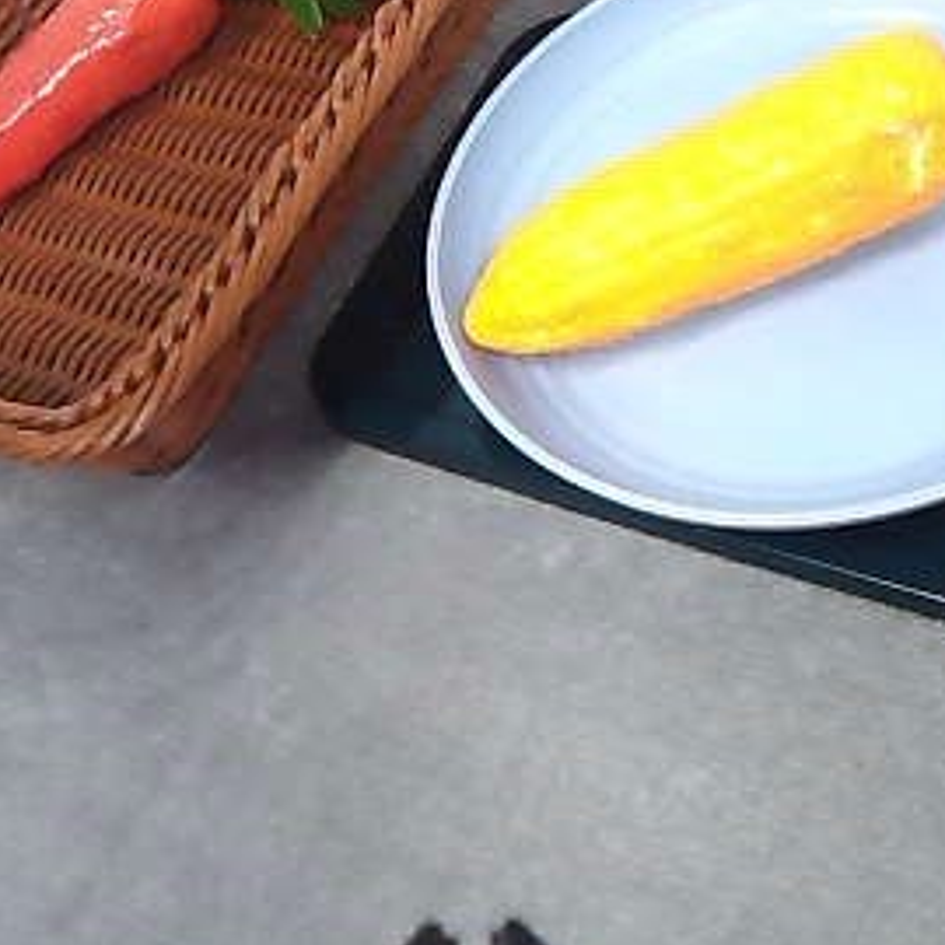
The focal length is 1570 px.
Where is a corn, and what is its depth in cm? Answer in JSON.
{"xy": [852, 141], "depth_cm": 37.8}
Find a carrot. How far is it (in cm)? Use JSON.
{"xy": [138, 8], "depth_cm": 48.4}
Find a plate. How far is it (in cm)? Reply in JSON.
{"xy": [908, 369], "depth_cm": 39.0}
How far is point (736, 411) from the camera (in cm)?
39.7
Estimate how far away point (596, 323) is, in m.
0.396
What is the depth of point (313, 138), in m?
0.409
